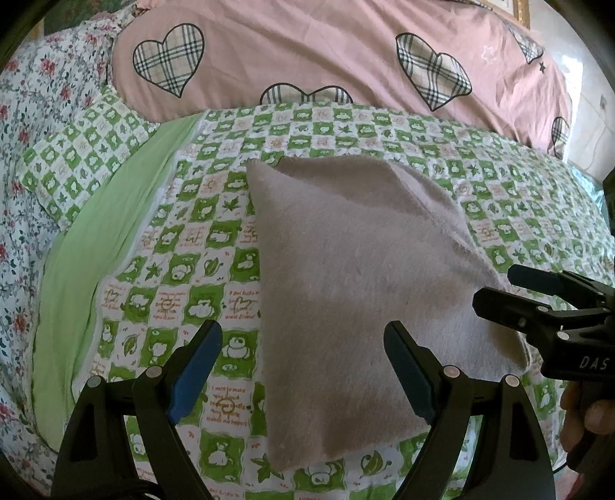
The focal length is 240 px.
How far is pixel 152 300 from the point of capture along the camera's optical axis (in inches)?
8.80

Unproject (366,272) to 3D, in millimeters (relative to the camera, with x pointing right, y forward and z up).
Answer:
(47, 172, -11)

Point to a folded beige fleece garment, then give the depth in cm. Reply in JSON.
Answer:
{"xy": [358, 292], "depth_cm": 16.3}

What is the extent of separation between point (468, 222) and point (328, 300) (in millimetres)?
276

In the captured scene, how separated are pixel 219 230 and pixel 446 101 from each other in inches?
22.92

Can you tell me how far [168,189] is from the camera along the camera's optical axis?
33.8 centimetres

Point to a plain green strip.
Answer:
(96,250)

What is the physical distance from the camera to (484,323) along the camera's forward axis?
6.39 inches

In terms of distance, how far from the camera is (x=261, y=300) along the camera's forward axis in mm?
170

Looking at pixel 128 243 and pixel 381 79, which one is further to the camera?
pixel 381 79

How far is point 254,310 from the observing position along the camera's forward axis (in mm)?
222

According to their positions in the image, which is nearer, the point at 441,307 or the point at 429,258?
the point at 441,307

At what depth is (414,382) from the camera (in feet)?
0.227

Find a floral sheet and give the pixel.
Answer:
[27,127]

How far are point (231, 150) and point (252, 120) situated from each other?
0.369 ft

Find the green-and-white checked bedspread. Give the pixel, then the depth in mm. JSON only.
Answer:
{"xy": [181, 246], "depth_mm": 273}

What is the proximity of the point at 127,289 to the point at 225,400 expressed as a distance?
0.583ft

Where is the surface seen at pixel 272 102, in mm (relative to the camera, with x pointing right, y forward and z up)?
(-69, 456, 354)

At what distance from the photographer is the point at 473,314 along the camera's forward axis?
0.166 meters

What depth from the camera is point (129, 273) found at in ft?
0.809

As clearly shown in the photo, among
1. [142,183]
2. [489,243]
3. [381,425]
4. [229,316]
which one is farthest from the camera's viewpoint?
[142,183]
